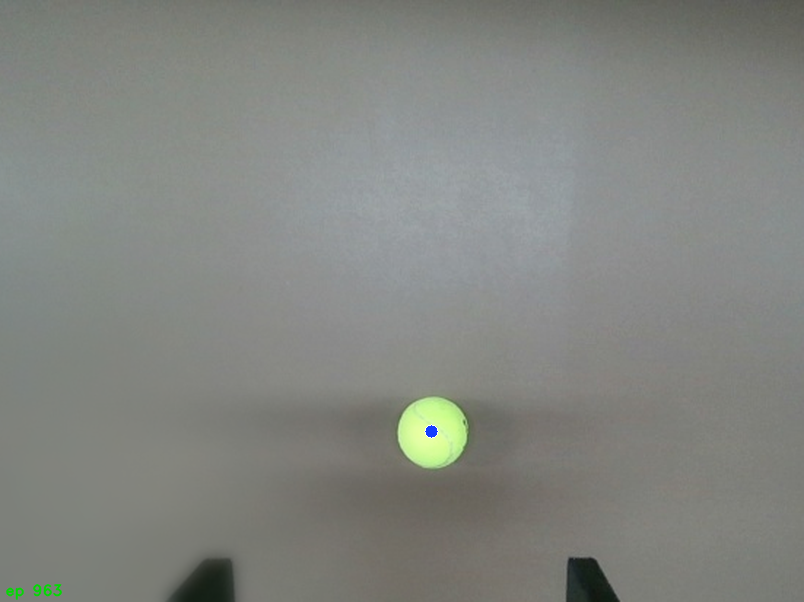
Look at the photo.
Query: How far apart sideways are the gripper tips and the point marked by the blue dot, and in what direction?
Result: 0.4cm right or so.
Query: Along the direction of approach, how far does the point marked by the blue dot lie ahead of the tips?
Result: It's 31.4cm.
